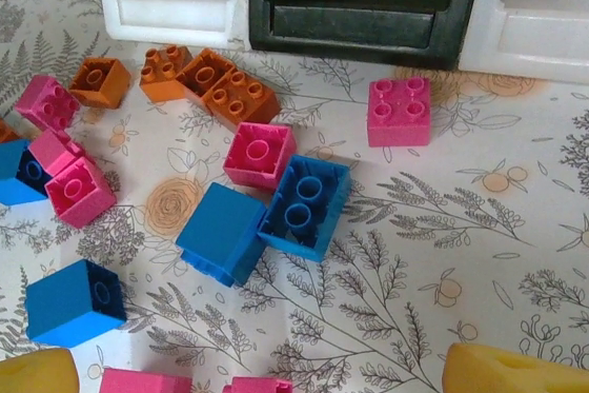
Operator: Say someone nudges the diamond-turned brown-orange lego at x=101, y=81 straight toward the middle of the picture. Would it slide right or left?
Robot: Right
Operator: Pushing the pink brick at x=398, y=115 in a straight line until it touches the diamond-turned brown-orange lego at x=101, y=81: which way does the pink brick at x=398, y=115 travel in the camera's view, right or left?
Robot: Left
